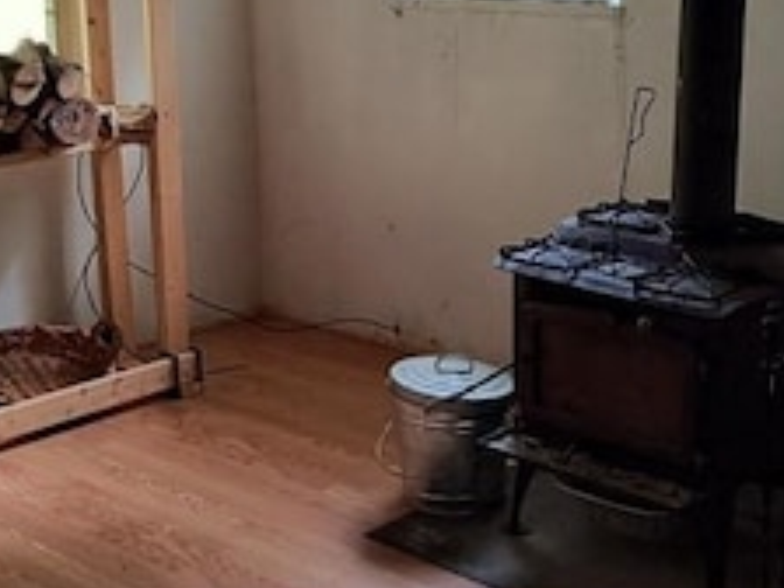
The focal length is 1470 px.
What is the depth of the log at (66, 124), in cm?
426.2
